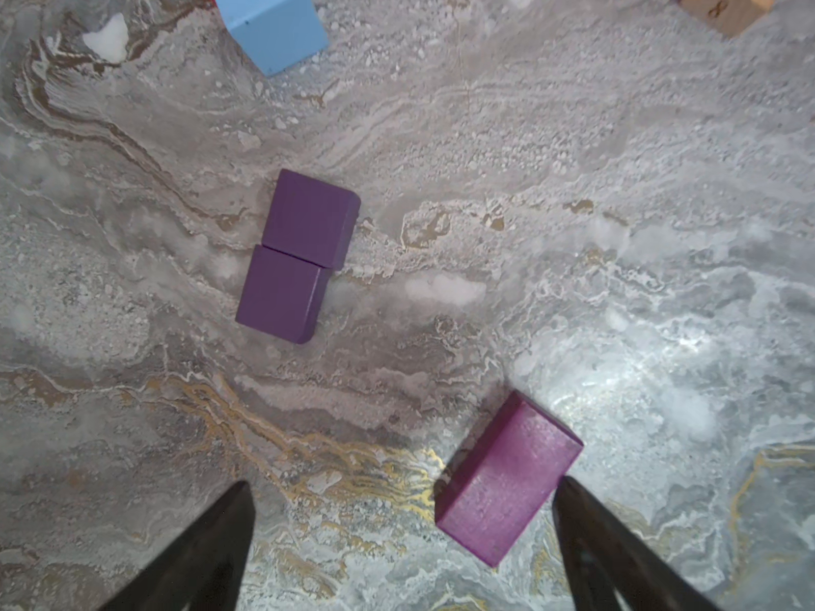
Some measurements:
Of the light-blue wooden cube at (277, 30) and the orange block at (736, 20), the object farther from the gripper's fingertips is the orange block.
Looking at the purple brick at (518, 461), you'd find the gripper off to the left in this shot.
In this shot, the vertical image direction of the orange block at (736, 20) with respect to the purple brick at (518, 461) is up.
